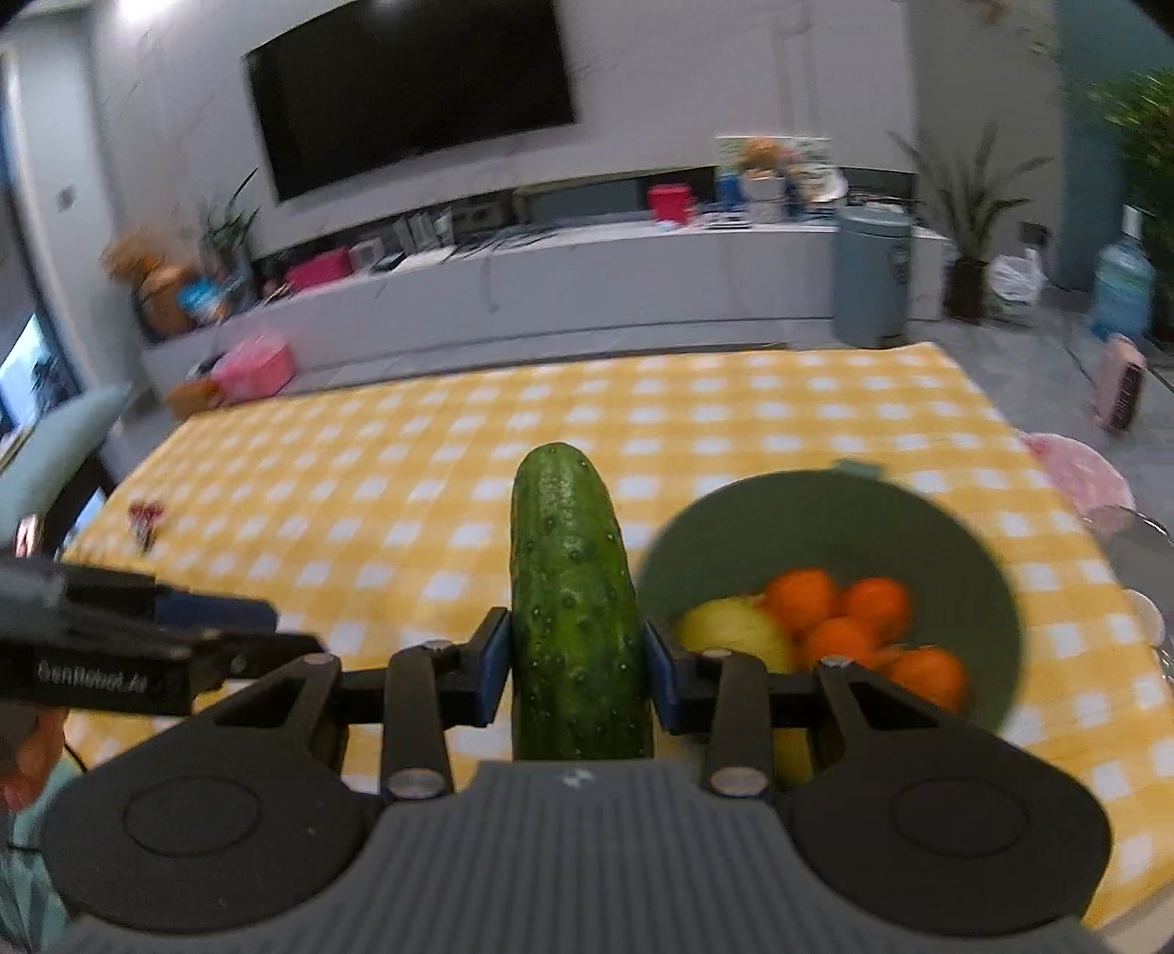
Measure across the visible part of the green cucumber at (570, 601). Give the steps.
True span ≈ 3.1 cm
Edge pixels: (511, 603), (636, 600)
Apparent span = √((636 − 511)² + (603 − 600)²) = 125 px
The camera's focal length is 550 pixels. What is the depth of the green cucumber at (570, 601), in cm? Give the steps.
Distance = focal length × true span / apparent span = 550 × 3.1 / 125 = 13.6 cm
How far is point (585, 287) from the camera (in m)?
1.73
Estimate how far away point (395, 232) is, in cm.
189.7
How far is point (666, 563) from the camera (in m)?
0.28
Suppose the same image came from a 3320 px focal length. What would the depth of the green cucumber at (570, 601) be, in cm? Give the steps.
Distance = focal length × true span / apparent span = 3320 × 3.1 / 125 = 82.3 cm
